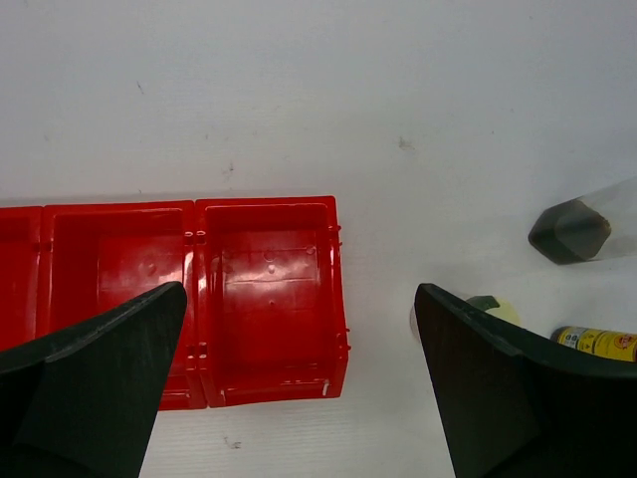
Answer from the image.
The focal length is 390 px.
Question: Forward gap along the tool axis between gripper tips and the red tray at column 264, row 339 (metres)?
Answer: 0.088 m

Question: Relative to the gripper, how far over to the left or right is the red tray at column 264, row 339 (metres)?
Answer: left by 0.044 m

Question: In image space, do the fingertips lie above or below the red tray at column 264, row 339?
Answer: above

